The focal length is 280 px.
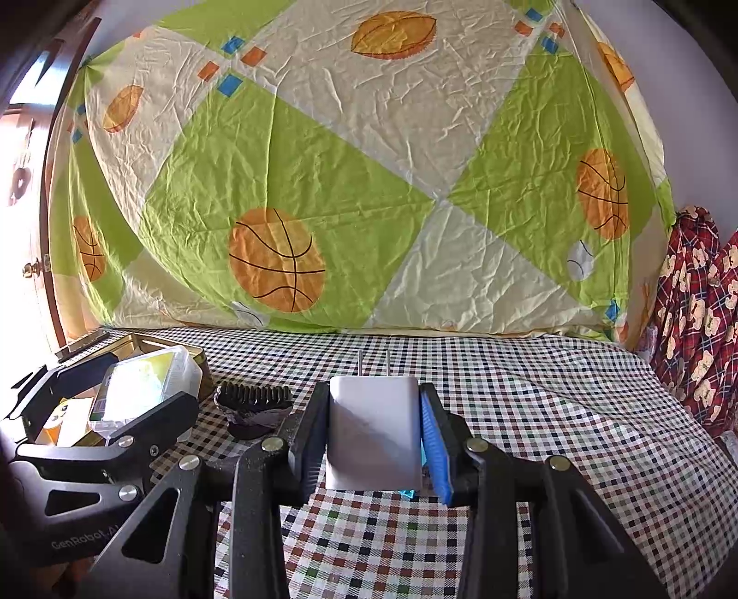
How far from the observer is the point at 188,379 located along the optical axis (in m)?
0.125

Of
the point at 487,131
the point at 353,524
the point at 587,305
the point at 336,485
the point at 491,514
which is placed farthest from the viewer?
the point at 587,305

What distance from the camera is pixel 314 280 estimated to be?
399 millimetres

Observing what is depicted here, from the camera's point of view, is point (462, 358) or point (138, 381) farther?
point (462, 358)

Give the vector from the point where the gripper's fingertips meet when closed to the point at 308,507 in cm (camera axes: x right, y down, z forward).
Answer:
(-4.6, 9.8, 3.4)

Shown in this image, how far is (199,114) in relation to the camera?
31.0 cm

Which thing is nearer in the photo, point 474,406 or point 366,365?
point 474,406

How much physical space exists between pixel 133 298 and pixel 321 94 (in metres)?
0.530

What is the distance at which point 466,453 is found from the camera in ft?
0.234

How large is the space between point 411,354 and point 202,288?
364mm

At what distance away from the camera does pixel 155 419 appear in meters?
0.087

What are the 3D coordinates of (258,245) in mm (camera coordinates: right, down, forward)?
(-168, -105, 385)

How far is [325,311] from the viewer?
41.7 centimetres

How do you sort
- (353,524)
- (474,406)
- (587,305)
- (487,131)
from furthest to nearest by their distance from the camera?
(587,305) → (487,131) → (474,406) → (353,524)

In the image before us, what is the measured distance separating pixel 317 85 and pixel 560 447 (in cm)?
53.4

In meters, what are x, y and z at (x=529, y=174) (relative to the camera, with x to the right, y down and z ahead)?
(0.233, -0.212, 0.334)

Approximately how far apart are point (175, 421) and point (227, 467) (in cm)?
5.3

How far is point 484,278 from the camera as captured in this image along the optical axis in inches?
15.30

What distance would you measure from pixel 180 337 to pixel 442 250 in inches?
18.63

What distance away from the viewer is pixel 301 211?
0.368 m

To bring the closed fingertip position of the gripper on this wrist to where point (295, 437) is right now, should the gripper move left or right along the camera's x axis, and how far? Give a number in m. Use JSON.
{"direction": "left", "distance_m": 0.024}

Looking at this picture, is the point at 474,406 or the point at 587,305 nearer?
the point at 474,406

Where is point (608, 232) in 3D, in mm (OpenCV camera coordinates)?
(399, -142, 338)

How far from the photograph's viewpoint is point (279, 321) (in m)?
0.441

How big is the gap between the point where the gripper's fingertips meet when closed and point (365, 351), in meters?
0.273

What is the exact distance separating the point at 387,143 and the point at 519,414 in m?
0.371

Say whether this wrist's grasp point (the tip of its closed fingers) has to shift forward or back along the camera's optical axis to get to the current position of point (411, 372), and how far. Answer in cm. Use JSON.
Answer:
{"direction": "forward", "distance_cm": 21.1}
